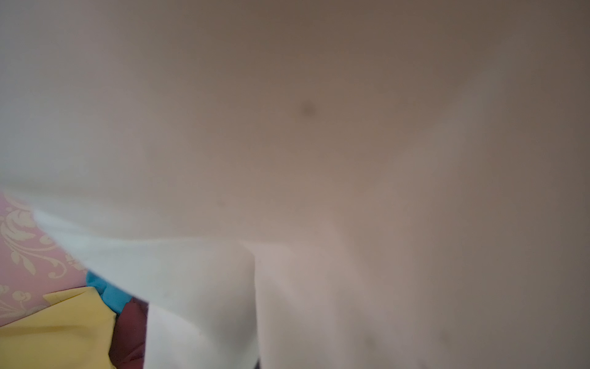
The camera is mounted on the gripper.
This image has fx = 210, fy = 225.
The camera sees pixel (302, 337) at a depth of 7 centimetres.
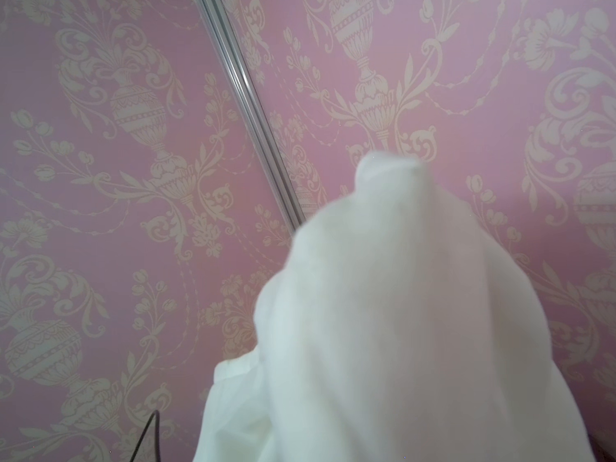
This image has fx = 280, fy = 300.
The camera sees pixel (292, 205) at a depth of 71 centimetres.
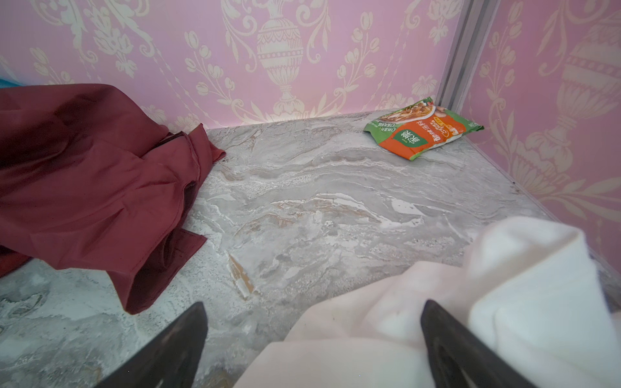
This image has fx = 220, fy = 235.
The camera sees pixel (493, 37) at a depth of 35 centimetres.
